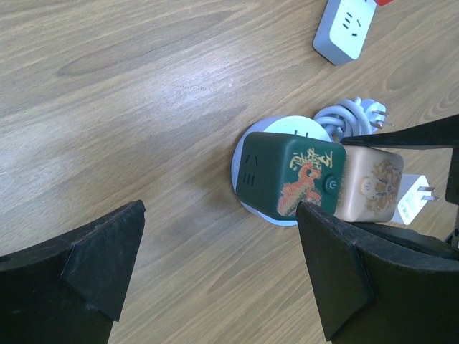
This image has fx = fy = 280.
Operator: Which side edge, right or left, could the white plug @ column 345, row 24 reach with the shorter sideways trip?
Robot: right
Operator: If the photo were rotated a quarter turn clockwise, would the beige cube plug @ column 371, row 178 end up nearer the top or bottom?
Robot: bottom
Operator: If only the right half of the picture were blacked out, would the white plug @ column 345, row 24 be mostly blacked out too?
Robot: yes
